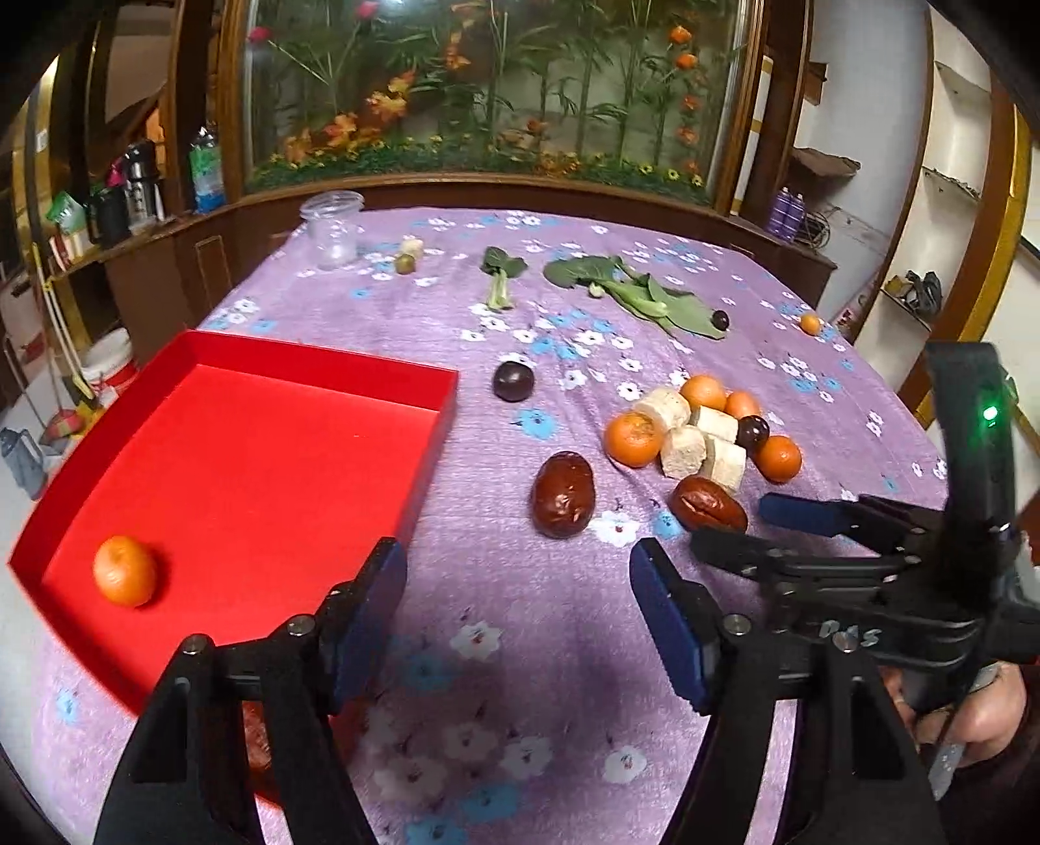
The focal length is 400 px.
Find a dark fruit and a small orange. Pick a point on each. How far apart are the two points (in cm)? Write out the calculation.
Dark fruit: pixel (514, 379), depth ≈ 26.1 cm
Small orange: pixel (634, 441), depth ≈ 22.2 cm
Gap in the image plane ≈ 7.9 cm
Depth gap = 26.1 − 22.2 = 3.9 cm
Total distance = √(gap in the image plane² + depth gap²) = √(7.9² + 3.9²) = 8.8 cm
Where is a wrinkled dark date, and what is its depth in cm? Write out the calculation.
Pixel: (565, 491)
Edges: (530, 495), (595, 495)
Size in the image = 595 − 530 = 65 px
Actual size ≈ 3.1 cm
Distance from the camera = focal length × actual size ÷ size in the image = 400 × 3.1 ÷ 65 = 19.1 cm
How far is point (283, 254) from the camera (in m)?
0.435
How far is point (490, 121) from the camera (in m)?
1.015
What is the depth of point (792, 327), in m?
0.465
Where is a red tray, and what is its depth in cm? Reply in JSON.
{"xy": [261, 465], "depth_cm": 20.0}
